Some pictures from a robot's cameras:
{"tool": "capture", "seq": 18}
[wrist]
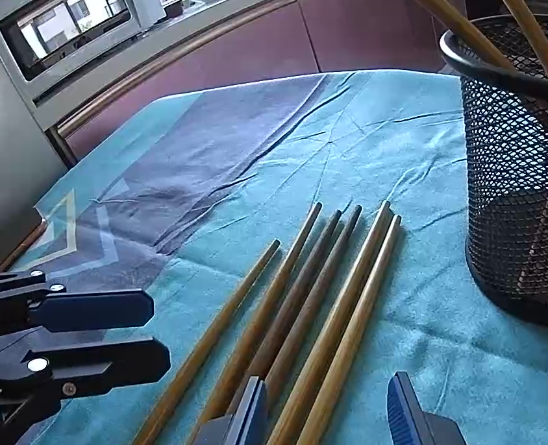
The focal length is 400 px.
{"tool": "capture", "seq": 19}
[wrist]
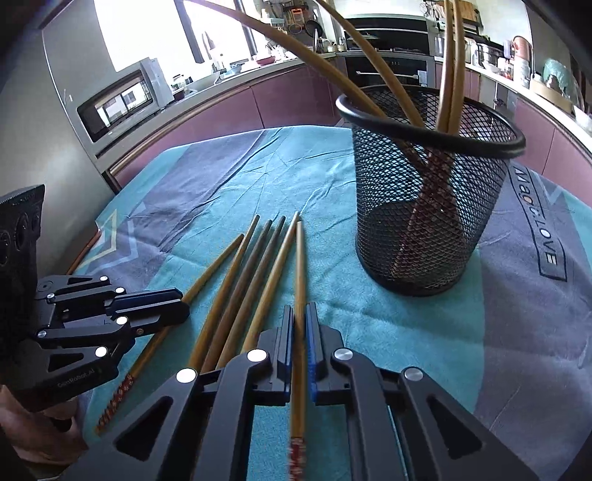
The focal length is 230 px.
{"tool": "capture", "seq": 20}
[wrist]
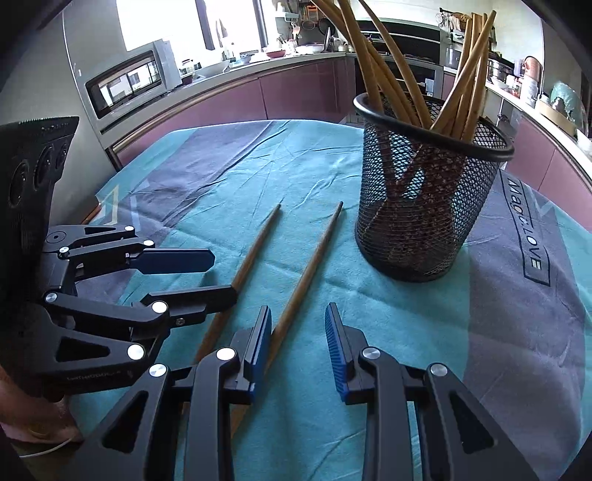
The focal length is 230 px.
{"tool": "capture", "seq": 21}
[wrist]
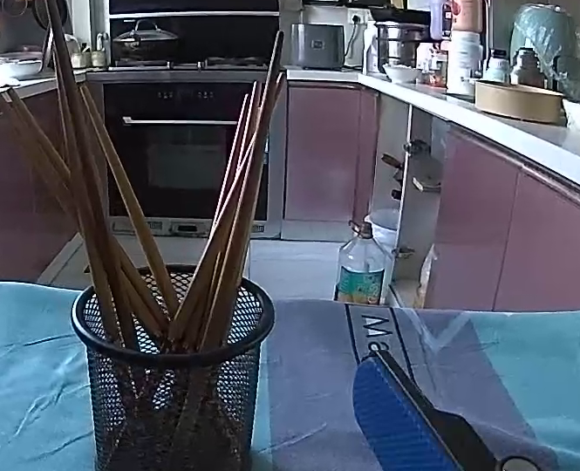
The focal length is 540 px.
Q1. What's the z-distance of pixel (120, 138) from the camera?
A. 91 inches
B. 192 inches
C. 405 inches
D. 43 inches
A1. A

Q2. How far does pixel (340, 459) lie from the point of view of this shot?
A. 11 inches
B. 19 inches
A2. A

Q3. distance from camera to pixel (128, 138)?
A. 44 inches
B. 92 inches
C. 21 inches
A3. B

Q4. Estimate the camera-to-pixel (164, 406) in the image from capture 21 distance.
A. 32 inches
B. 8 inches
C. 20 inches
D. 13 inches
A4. B

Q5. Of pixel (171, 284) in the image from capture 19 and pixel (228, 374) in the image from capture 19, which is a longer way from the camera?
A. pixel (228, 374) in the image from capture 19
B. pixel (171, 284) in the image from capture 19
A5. B

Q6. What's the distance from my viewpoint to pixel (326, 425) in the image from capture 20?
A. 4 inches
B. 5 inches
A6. A

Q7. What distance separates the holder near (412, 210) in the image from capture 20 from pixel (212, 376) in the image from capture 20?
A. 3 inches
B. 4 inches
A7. B

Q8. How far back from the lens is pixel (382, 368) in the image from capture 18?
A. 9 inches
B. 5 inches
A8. B

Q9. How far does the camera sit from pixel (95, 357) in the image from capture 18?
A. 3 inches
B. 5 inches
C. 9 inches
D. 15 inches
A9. B

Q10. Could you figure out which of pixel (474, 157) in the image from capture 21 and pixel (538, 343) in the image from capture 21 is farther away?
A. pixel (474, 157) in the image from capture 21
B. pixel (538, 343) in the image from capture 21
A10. A

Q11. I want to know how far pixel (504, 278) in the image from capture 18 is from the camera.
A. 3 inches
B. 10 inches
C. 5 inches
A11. C

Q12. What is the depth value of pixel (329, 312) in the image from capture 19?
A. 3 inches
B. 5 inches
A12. B

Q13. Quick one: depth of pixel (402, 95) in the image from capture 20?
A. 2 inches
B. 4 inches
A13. B

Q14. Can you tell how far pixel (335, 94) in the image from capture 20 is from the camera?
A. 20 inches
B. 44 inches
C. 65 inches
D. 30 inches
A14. C

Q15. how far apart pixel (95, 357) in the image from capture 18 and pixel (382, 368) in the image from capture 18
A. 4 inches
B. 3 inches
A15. A

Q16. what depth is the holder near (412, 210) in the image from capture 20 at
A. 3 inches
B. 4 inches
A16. B

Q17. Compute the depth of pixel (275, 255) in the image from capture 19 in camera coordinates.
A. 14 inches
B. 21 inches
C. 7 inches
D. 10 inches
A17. C

